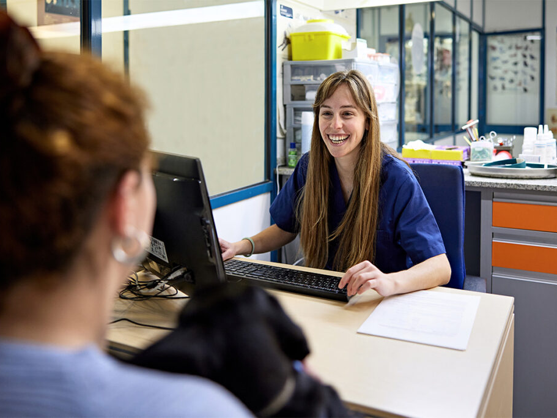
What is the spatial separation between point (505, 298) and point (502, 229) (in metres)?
1.20

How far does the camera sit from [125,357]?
1115 millimetres

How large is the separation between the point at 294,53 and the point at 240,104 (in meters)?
0.61

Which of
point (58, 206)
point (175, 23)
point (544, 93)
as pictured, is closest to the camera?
point (58, 206)

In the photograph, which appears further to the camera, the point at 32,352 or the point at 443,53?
the point at 443,53

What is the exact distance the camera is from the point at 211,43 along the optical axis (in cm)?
246

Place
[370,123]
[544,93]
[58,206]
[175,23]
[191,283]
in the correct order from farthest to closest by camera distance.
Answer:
[544,93]
[175,23]
[370,123]
[191,283]
[58,206]

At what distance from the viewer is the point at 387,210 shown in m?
1.74

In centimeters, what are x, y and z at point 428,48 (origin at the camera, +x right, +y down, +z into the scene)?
(152, -163, 538)

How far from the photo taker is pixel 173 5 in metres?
2.18

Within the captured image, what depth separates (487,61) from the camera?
7.93m

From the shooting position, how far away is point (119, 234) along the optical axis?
508 millimetres

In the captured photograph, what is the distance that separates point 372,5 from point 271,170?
1.06 meters

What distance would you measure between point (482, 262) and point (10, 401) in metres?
2.47

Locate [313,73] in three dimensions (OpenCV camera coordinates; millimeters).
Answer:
(207, -794, 3090)

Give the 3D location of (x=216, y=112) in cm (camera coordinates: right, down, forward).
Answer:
(-30, -46, 253)

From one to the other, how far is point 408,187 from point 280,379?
125 centimetres

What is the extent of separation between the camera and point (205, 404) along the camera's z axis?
1.52 ft

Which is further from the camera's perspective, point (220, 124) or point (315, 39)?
point (315, 39)

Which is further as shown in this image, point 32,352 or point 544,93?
point 544,93

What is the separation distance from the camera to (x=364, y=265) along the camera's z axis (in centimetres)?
135

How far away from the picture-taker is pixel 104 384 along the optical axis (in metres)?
0.45

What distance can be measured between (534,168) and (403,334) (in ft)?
5.82
